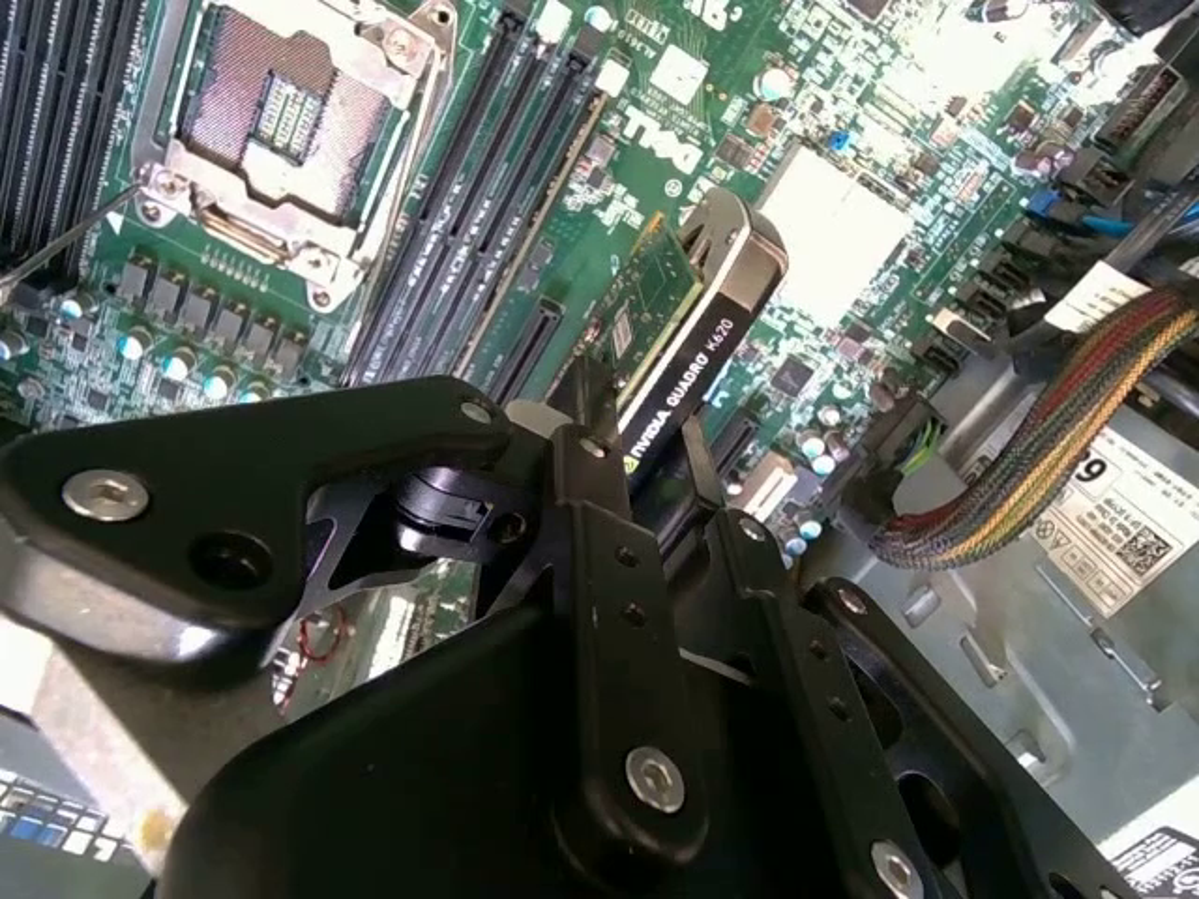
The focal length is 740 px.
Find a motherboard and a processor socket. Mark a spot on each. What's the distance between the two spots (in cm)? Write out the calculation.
Motherboard: pixel (388, 191), depth ≈ 22.8 cm
Processor socket: pixel (306, 102), depth ≈ 21.5 cm
Difference in the image plane ≈ 3.0 cm
Depth difference = 22.8 - 21.5 = 1.3 cm
Straight-line distance = sqrt(difference in the image plane^2 + depth difference^2) = sqrt(3.0^2 + 1.3^2) = 3.3 cm
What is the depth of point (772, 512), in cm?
28.8
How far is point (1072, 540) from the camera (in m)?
0.203
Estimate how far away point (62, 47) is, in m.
0.209
